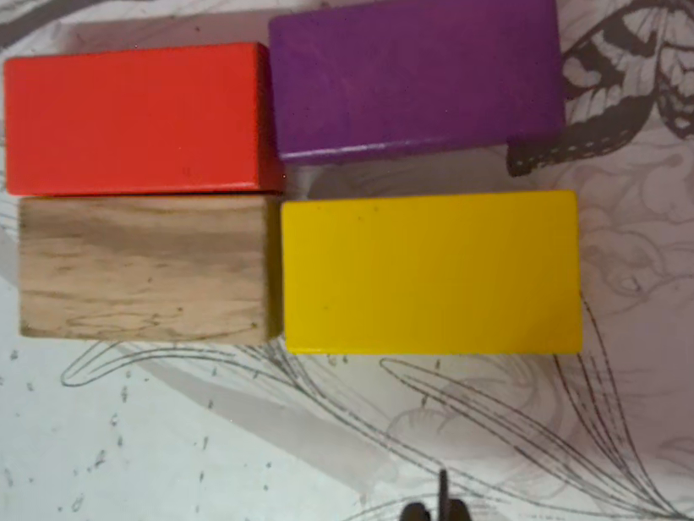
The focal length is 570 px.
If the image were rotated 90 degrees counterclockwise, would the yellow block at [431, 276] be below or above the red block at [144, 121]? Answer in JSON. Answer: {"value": "above"}
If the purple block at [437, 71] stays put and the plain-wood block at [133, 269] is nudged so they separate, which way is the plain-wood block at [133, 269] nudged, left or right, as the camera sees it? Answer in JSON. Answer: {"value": "left"}
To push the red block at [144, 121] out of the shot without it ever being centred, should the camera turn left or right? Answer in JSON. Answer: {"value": "right"}
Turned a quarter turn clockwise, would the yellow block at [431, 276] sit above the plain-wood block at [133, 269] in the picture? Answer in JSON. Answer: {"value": "no"}
